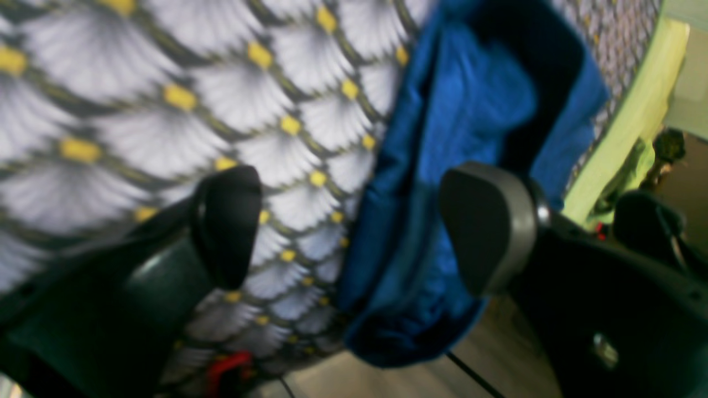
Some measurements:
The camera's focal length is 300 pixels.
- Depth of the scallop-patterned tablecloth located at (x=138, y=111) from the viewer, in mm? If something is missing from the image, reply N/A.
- About 82 mm from the camera.
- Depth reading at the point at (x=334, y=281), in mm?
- Its depth is about 165 mm.
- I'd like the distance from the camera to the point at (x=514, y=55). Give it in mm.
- About 133 mm from the camera.
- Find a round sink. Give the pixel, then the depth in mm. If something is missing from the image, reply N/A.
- N/A
